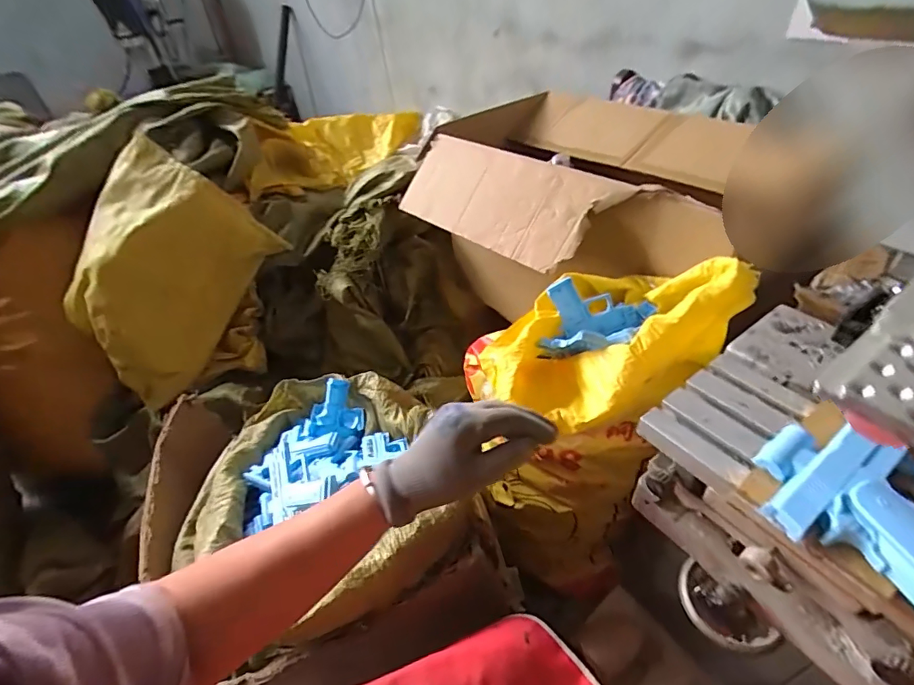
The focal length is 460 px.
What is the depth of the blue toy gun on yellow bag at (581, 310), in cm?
76.4
